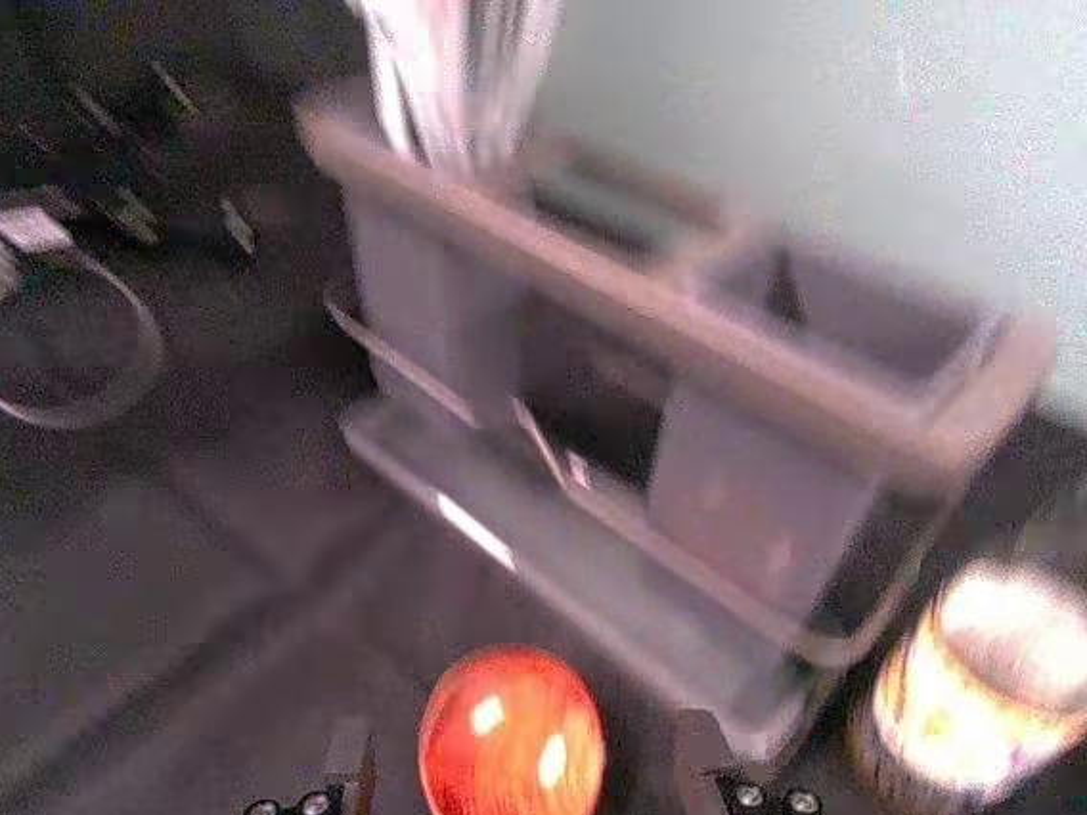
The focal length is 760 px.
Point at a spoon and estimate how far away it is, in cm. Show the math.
Location: (510, 731)
Edges: (421, 780), (603, 757)
Size in the image = √((603 − 421)² + (780 − 757)²) = 183 px
Actual size ≈ 6.1 cm
Distance from the camera = focal length × actual size ÷ size in the image = 760 × 6.1 ÷ 183 = 25.3 cm
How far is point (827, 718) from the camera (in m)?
0.276
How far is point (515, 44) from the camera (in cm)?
23.0
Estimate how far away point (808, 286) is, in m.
0.210
